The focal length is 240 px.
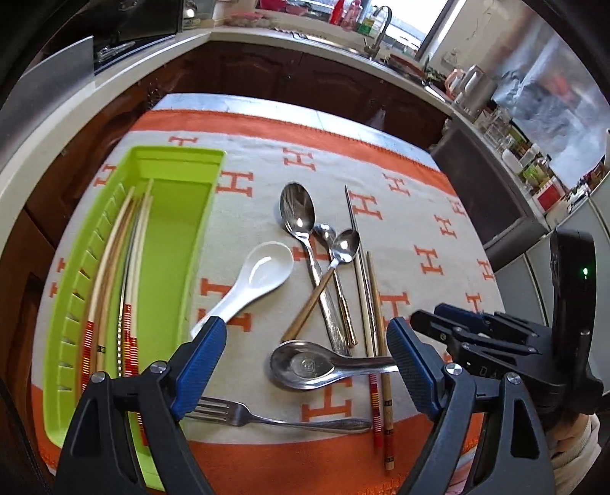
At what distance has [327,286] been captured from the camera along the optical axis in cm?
22.9

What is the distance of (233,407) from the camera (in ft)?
0.487

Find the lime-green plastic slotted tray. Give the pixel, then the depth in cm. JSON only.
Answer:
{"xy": [179, 244], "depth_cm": 20.1}

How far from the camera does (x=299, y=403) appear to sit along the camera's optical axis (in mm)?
165

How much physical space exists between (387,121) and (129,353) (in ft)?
3.700

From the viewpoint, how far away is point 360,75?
68.3cm

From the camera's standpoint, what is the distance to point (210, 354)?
9.1cm

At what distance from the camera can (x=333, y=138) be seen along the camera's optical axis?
1.256ft

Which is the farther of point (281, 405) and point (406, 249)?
point (406, 249)

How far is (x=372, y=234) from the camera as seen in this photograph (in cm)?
28.5

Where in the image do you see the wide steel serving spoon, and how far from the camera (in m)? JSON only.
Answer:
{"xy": [305, 364], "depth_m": 0.171}

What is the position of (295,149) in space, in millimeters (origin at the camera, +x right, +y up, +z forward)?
(-12, 166, 331)

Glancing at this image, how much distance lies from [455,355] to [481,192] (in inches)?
34.69

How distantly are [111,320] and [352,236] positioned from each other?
25.8 centimetres

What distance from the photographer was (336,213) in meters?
0.284

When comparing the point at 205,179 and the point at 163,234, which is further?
the point at 205,179

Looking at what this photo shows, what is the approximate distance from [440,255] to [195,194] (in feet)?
1.128

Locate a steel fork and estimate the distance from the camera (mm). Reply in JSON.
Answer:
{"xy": [241, 415], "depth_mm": 147}

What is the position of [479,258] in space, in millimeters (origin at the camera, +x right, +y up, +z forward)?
(334, -1, 353)

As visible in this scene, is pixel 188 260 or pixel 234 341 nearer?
pixel 234 341
